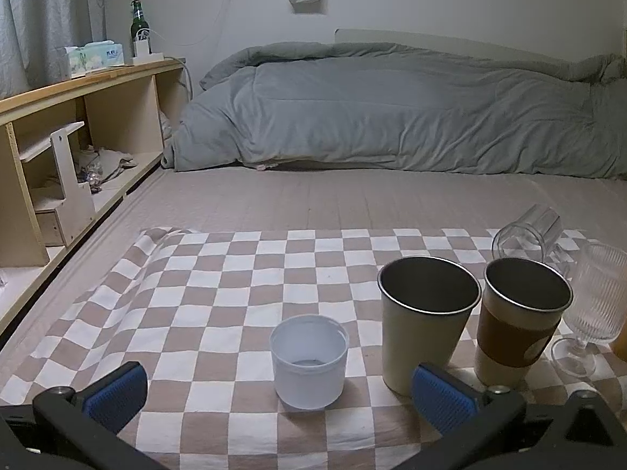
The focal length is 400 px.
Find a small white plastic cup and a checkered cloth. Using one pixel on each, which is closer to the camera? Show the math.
Small white plastic cup: pixel (308, 346), depth ≈ 36.2 cm
Checkered cloth: pixel (189, 305), depth ≈ 46.1 cm
Comparison: 36.2 < 46.1
Answer: small white plastic cup
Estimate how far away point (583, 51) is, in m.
1.17
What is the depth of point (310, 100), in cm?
109.1
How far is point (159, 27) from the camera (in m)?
1.27
